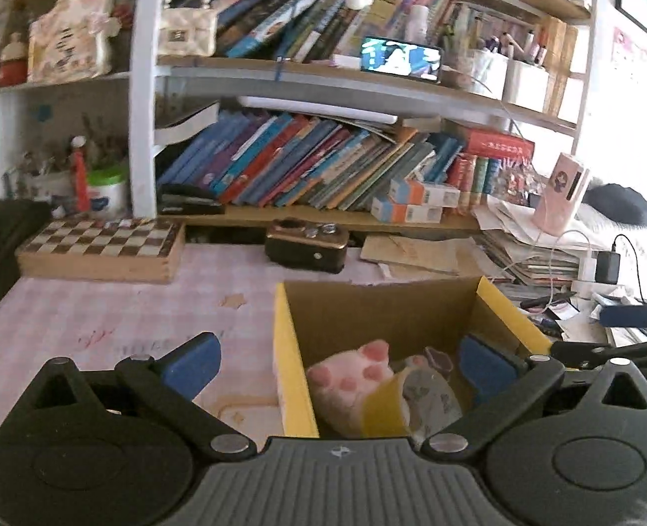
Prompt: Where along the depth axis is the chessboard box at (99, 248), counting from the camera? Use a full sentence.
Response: The chessboard box at (99, 248) has a depth from the camera of 50.0 centimeters.

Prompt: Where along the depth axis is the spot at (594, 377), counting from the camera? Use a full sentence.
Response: The spot at (594, 377) has a depth from the camera of 7.5 centimeters.

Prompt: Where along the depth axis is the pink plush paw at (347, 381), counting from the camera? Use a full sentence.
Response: The pink plush paw at (347, 381) has a depth from the camera of 31.1 centimeters.

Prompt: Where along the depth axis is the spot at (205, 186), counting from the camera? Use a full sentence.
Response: The spot at (205, 186) has a depth from the camera of 69.6 centimeters.

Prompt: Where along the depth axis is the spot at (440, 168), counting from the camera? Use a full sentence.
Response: The spot at (440, 168) has a depth from the camera of 77.1 centimeters.

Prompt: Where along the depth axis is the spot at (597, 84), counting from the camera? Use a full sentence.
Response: The spot at (597, 84) has a depth from the camera of 62.8 centimeters.

